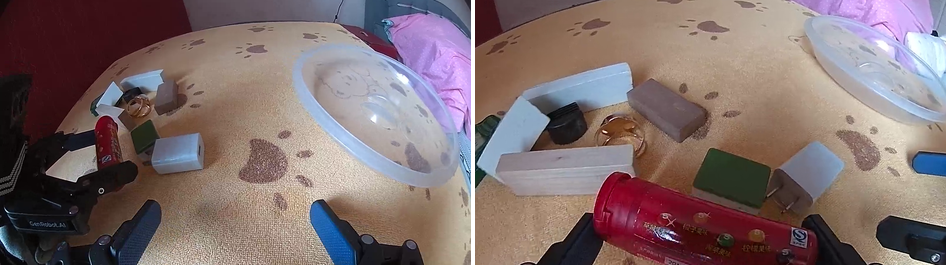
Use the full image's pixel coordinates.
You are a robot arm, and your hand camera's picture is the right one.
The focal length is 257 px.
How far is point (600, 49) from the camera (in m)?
0.27
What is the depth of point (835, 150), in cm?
18.1
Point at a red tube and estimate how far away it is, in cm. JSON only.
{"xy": [704, 244], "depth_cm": 8.7}
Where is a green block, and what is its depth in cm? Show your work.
Location: (731, 179)
Edge pixels: (700, 167), (766, 189)
Span in the image = sqrt((766 - 700)^2 + (189 - 167)^2) = 70 px
True span ≈ 3.8 cm
Depth = focal length * true span / span in the image = 257 * 3.8 / 70 = 14.0 cm
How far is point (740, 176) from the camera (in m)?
0.14
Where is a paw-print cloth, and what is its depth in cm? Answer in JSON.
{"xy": [658, 47], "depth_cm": 26.8}
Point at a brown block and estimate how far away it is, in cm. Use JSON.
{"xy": [666, 109], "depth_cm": 18.1}
